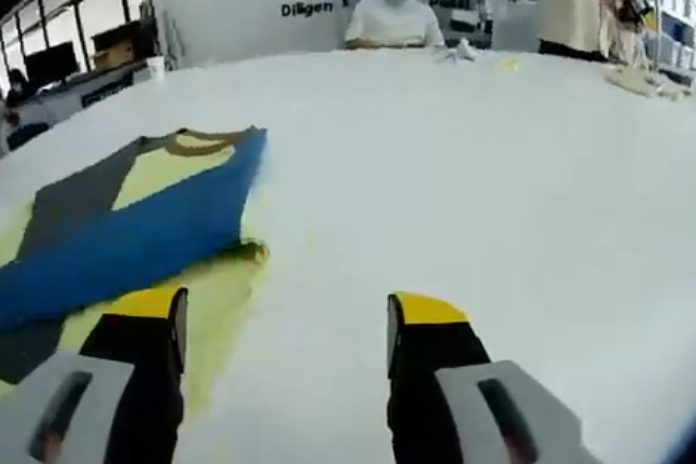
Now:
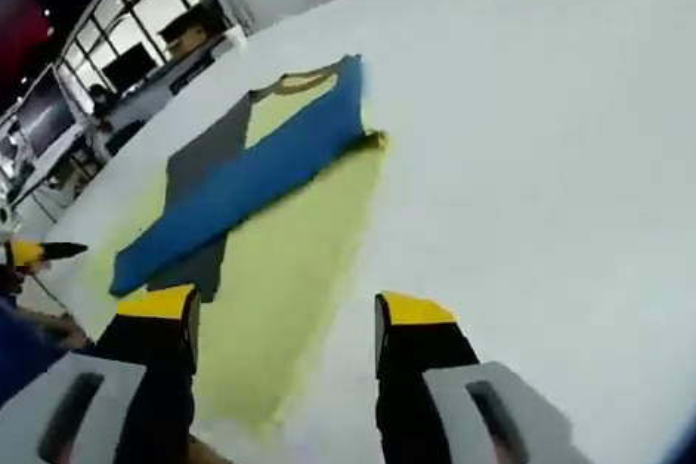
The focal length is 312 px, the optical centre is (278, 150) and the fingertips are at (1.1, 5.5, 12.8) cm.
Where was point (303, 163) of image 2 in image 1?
[167, 255]
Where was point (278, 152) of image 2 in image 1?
[144, 230]
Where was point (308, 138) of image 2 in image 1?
[179, 222]
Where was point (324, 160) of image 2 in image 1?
[191, 259]
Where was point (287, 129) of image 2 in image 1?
[161, 201]
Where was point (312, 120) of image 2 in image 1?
[190, 200]
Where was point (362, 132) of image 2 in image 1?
[238, 239]
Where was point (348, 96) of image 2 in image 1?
[237, 180]
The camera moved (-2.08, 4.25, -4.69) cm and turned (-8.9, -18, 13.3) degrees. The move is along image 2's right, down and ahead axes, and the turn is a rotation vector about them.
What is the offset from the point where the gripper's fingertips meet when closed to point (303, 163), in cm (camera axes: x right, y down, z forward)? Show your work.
Same point in image 1: (167, 255)
Lens distortion: too large to triangulate
Depth ~ 28.3 cm
Right of the camera = (x - centre x) * depth / focal length = (303 - 278) * 28.3 / 312 = 2.3 cm
Down from the camera = (y - centre y) * depth / focal length = (163 - 150) * 28.3 / 312 = 1.2 cm
From the fingertips = (right, down, depth) - fingertips = (2.3, 1.2, 28.3) - (1.1, 5.5, 12.8) = (1.2, -4.3, 15.5) cm
Between the fingers? no
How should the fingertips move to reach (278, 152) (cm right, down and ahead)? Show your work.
Same point in image 1: (144, 230)
Lens distortion: too large to triangulate
Depth ~ 32.5 cm
Right of the camera = (x - centre x) * depth / focal length = (278 - 278) * 32.5 / 312 = 0.0 cm
Down from the camera = (y - centre y) * depth / focal length = (152 - 150) * 32.5 / 312 = 0.2 cm
From the fingertips = (right, down, depth) - fingertips = (0.0, 0.2, 32.5) - (1.1, 5.5, 12.8) = (-1.1, -5.3, 19.7) cm
Between the fingers? no
